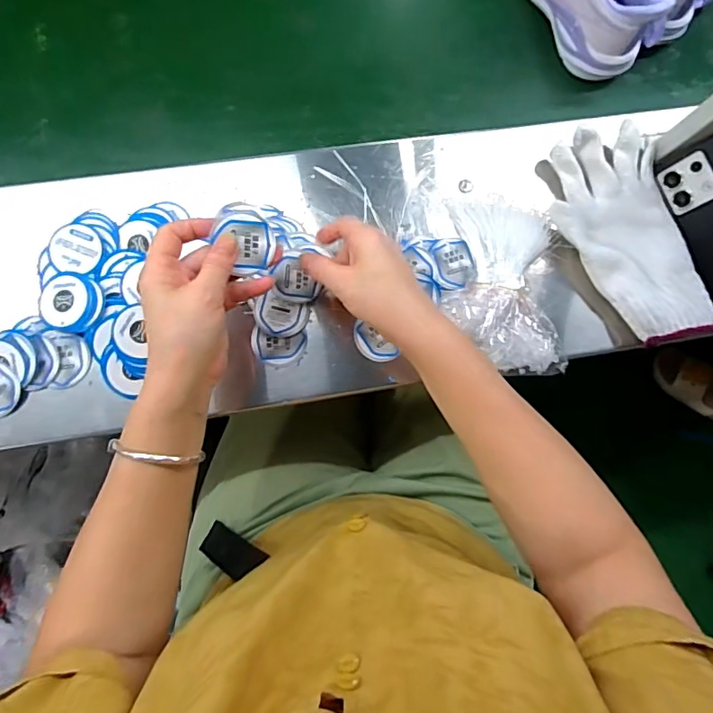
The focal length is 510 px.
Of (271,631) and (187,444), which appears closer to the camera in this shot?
(271,631)

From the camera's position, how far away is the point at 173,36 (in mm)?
500

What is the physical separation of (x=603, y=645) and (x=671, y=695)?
0.126 feet

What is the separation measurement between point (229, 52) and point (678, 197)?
1.529 feet

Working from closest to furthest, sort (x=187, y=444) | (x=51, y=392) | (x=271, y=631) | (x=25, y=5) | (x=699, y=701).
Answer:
(x=699, y=701)
(x=271, y=631)
(x=187, y=444)
(x=51, y=392)
(x=25, y=5)

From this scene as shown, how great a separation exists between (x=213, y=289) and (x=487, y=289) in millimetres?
238

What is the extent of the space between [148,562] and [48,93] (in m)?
0.450

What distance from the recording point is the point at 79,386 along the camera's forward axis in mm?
442

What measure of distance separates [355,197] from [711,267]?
0.342 m

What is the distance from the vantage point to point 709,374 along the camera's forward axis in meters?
1.186

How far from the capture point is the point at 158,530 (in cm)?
36.8

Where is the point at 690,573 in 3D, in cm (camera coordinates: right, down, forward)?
(76.9, 49.3, 120.4)

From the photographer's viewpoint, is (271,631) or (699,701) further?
(271,631)

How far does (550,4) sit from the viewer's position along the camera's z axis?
50.8 centimetres

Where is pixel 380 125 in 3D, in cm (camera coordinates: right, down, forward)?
(2.5, -23.9, 50.7)

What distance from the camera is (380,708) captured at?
278 mm

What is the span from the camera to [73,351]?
44.1 centimetres

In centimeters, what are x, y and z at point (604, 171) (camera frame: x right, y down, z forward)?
(23.8, -17.9, 47.5)

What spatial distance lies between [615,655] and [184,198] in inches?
18.12

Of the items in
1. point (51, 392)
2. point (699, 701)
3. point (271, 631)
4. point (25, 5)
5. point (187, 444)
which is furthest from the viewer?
point (25, 5)

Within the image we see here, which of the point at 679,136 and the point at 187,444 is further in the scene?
the point at 679,136

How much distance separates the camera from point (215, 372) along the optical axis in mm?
365

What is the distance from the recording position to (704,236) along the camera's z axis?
1.538ft
